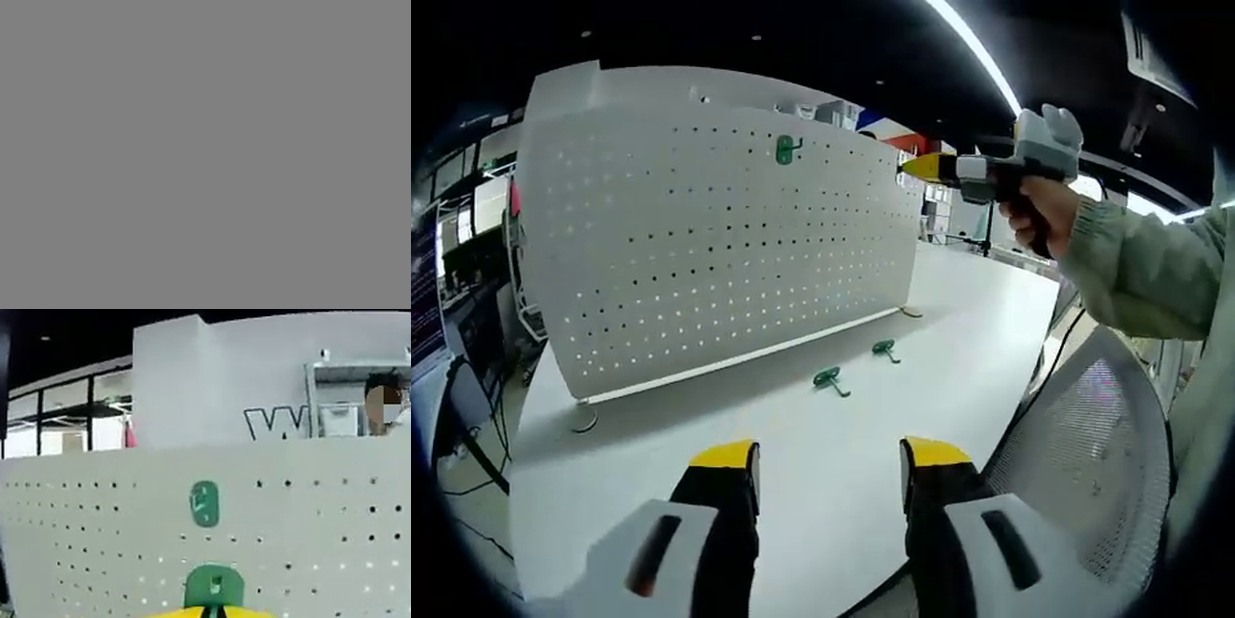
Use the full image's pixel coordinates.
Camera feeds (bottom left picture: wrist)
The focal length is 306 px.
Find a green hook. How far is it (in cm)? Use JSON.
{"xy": [203, 503], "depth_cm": 28.7}
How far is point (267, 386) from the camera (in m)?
2.742
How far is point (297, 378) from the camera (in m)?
2.664
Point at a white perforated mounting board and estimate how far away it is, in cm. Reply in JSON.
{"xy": [364, 571], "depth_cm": 24.2}
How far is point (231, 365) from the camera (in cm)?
283.9
